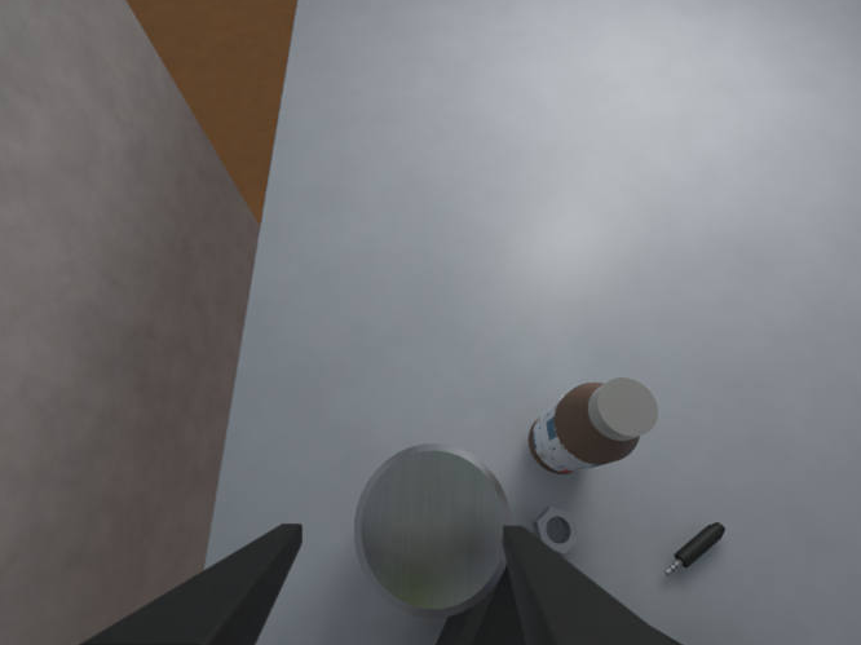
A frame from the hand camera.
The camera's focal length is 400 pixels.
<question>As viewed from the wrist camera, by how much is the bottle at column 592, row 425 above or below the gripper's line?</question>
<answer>Up by 1.4 cm.</answer>
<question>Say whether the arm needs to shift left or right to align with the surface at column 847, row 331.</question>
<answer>Right.</answer>
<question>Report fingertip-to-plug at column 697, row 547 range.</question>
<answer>About 24.3 cm.</answer>
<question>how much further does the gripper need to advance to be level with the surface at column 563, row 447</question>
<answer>About 10.4 cm.</answer>
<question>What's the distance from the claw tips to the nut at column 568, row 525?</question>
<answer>About 18.3 cm.</answer>
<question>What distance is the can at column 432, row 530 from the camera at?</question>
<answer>About 18.2 cm.</answer>
